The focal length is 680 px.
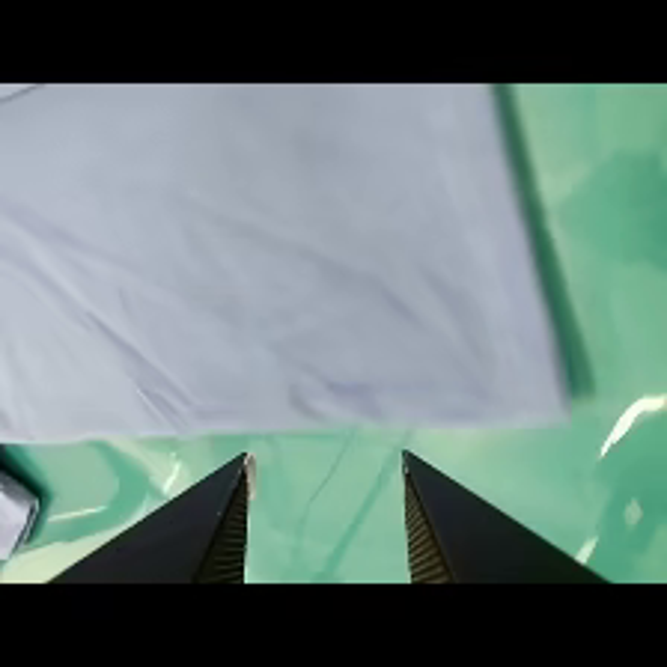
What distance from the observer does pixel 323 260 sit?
0.281 m

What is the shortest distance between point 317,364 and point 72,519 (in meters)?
0.250

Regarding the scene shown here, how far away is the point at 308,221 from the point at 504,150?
82 mm

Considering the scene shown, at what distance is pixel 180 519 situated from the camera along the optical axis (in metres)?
0.126

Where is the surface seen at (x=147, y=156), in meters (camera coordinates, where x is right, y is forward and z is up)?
(-0.062, 0.299, 0.094)

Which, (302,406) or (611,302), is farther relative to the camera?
(302,406)

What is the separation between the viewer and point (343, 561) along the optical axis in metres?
0.350

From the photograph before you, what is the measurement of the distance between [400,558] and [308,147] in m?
0.195

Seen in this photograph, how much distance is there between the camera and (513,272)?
24.5cm

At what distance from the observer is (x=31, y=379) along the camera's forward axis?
0.406 m

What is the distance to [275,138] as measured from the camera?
268 mm

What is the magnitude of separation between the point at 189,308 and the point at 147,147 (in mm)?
75

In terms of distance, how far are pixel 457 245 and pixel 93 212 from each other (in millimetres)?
177

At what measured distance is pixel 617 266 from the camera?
8.95 inches

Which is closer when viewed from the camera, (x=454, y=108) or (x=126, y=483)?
(x=454, y=108)

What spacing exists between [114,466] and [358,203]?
23.6 centimetres

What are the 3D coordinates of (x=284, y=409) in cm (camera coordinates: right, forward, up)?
(-0.2, 32.7, -1.9)

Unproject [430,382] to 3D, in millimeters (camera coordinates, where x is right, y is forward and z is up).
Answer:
(58, 280, -5)

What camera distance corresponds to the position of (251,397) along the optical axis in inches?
13.14

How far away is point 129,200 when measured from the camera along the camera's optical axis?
1.030 ft

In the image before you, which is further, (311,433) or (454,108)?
(311,433)
